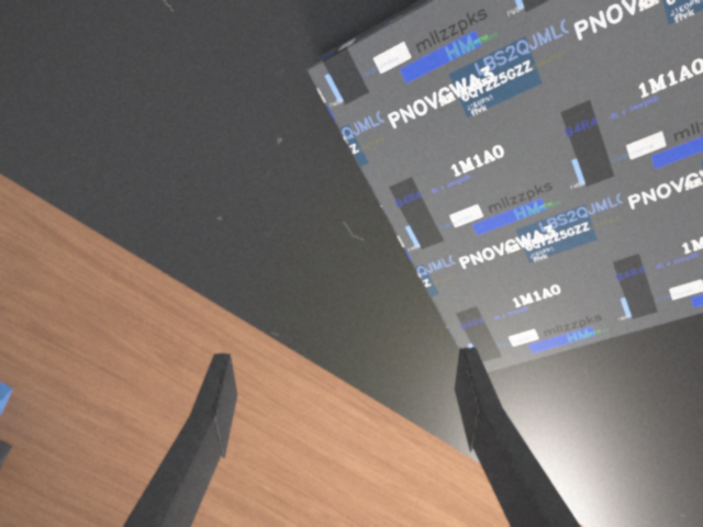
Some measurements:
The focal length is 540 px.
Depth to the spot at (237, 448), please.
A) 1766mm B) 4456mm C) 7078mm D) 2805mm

A) 1766mm

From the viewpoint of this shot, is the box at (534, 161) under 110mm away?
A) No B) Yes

A) No

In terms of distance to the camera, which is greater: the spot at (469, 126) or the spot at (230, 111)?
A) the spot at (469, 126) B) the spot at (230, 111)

B) the spot at (230, 111)

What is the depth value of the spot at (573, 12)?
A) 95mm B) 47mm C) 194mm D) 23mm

C) 194mm

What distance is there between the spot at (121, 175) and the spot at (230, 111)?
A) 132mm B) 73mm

B) 73mm

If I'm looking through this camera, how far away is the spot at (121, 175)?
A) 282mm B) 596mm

A) 282mm

